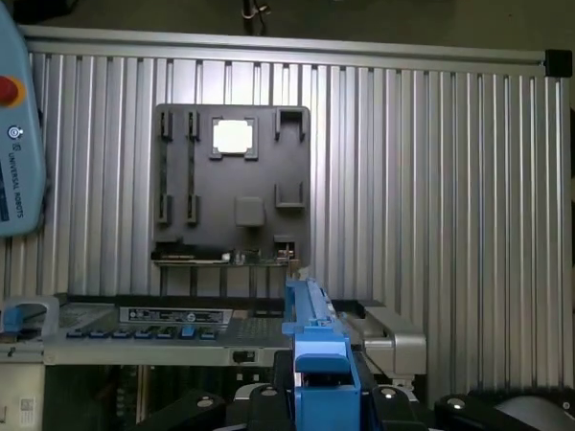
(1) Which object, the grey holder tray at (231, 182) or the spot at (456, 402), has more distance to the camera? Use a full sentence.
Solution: Between the grey holder tray at (231, 182) and the spot at (456, 402), the greater distance from the camera belongs to the grey holder tray at (231, 182).
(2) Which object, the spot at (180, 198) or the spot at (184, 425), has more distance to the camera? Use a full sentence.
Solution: Between the spot at (180, 198) and the spot at (184, 425), the greater distance from the camera belongs to the spot at (180, 198).
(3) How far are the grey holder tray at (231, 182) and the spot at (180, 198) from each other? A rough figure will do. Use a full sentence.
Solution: Measured point to point, the grey holder tray at (231, 182) and the spot at (180, 198) are 7 centimeters apart.
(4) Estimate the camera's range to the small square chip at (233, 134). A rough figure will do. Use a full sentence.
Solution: Along the camera's viewing axis, the small square chip at (233, 134) is 49 centimeters out.
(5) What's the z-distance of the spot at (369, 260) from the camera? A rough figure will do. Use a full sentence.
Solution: The spot at (369, 260) is at a depth of 52 centimeters.
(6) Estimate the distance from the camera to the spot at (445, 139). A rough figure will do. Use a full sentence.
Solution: The depth of the spot at (445, 139) is 53 centimeters.
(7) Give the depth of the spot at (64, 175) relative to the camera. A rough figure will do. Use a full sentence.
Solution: Measured from the camera, the spot at (64, 175) is 49 centimeters away.
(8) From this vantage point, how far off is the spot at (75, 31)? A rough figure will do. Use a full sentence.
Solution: The spot at (75, 31) is at a depth of 50 centimeters.
